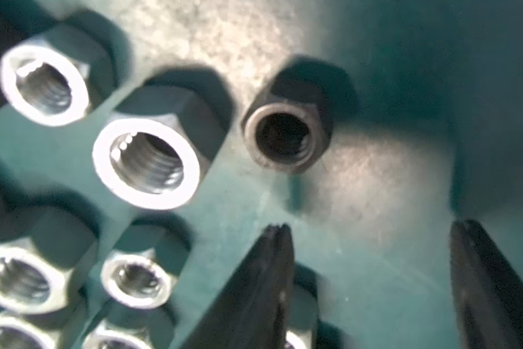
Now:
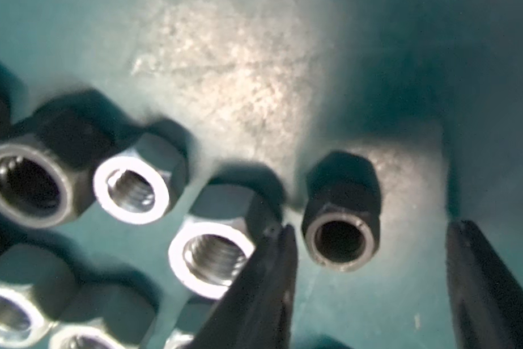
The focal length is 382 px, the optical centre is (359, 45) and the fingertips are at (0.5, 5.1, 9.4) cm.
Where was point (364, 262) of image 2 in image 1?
[313, 160]
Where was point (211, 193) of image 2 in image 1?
[141, 93]
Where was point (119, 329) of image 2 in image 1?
[51, 250]
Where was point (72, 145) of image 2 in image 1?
out of view
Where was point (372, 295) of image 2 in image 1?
[330, 208]
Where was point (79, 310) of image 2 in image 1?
[3, 231]
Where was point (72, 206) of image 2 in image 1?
out of view
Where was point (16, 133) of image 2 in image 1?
out of view
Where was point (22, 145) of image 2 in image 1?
out of view
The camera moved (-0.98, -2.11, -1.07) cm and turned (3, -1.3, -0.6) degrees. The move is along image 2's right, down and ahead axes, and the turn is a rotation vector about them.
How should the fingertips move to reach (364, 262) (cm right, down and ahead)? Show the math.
Same point in image 1: (313, 160)
Lens distortion: small, but non-square pixels can throw off triangulation
Estimated depth: about 9.1 cm
Right of the camera: about 0.1 cm
Down from the camera: about 4.8 cm
From the fingertips = (right, down, depth) - fingertips = (0.1, 4.8, 9.1) - (0.5, 5.1, 9.4) = (-0.4, -0.3, -0.3) cm
If I closed now, would that point be between the fingertips? yes
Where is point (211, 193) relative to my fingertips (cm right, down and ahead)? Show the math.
Same point in image 1: (141, 93)
Lens distortion: small, but non-square pixels can throw off triangulation
Estimated depth: about 9.8 cm
Right of the camera: about -3.8 cm
Down from the camera: about 3.6 cm
From the fingertips = (right, down, depth) - fingertips = (-3.8, 3.6, 9.8) - (0.5, 5.1, 9.4) = (-4.3, -1.5, 0.4) cm
If I closed now, would that point be between the fingertips? maybe
